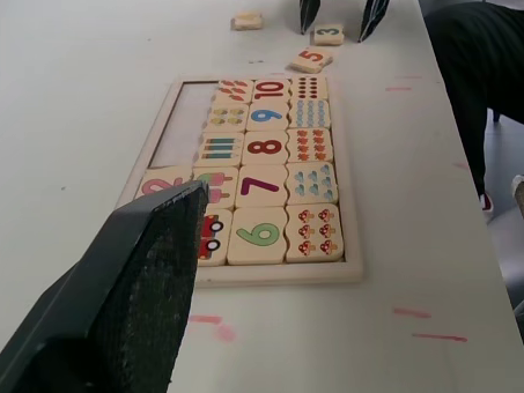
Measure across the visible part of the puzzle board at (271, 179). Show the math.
Actual size ≈ 13.0 cm
Edge pixels: (127, 184), (350, 177)
Size in pixels = √((350 − 127)² + (184 − 177)²) = 223 px
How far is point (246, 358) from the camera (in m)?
0.185
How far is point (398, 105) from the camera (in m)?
0.343
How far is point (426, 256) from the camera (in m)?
0.228
